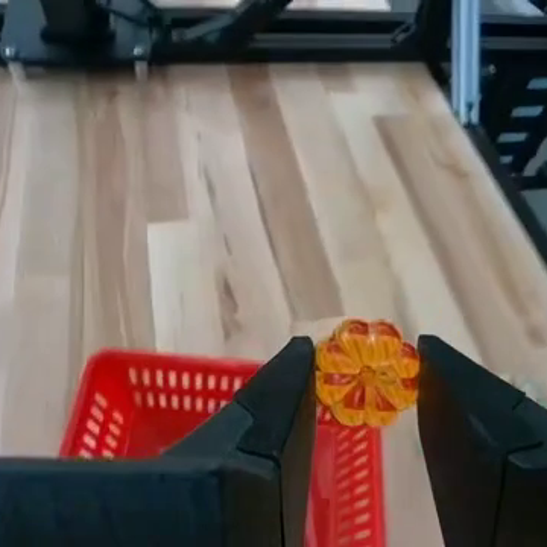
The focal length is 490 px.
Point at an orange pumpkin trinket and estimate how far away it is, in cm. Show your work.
Pixel: (366, 377)
Edges: (363, 425), (370, 320)
Size in pixels = √((370 - 363)² + (425 - 320)²) = 105 px
Actual size ≈ 2.3 cm
Depth = focal length × actual size / size in pixels = 490 × 2.3 / 105 = 10.7 cm
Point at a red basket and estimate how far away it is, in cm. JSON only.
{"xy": [160, 418], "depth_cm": 28.9}
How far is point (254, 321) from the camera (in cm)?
34.3
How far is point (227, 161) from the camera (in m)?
0.425
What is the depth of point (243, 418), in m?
0.068
